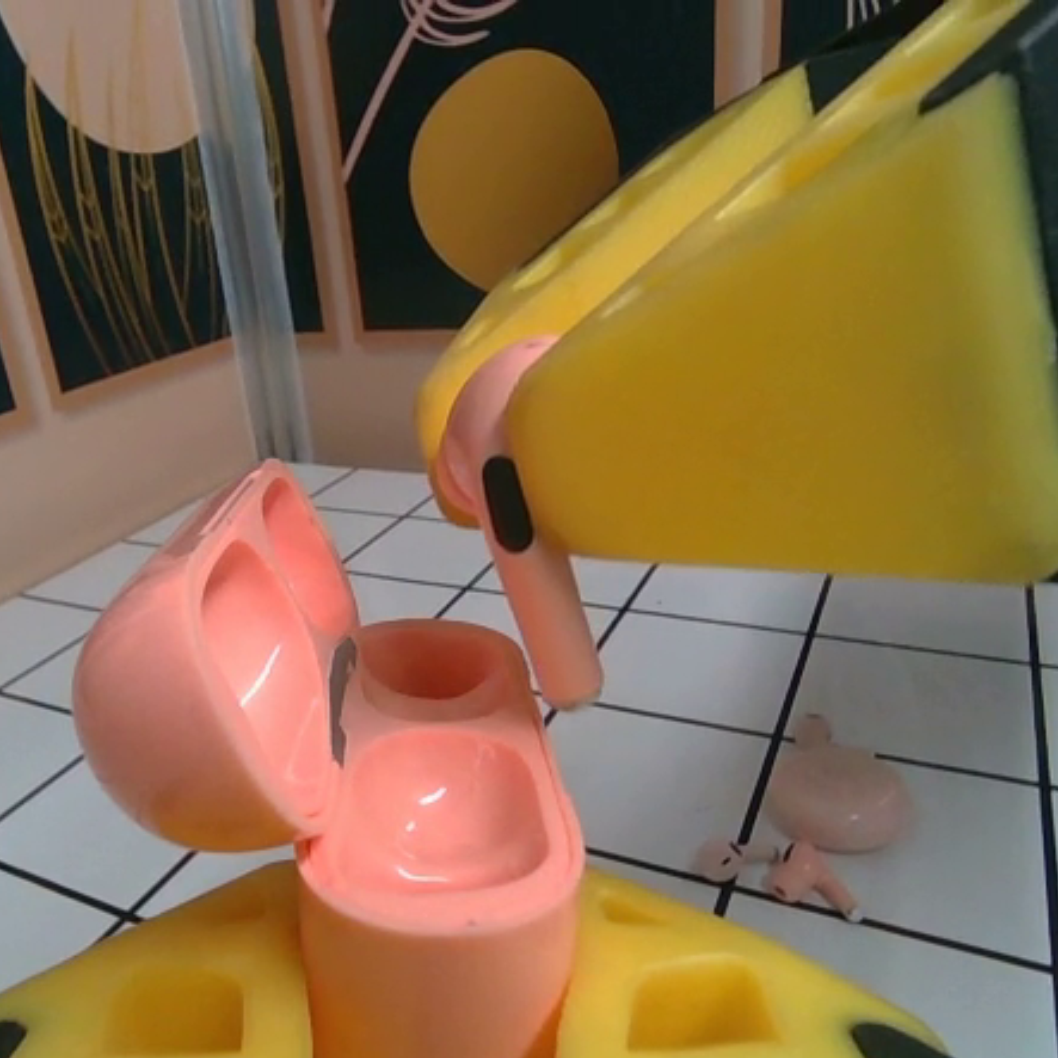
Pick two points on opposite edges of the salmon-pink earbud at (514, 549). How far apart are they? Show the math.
Real size ≈ 2.7 cm
Opposite edges: (489, 362), (530, 660)
Size in the image = √((530 − 489)² + (660 − 362)²) = 301 px
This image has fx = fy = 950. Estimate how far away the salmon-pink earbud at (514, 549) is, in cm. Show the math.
Depth = focal length × real size / size in the image = 950 × 2.7 / 301 = 8.5 cm
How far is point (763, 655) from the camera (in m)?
0.48
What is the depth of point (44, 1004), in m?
0.07
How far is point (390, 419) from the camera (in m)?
0.88
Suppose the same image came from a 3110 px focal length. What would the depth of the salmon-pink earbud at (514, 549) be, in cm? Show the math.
Depth = focal length × real size / size in the image = 3110 × 2.7 / 301 = 27.9 cm
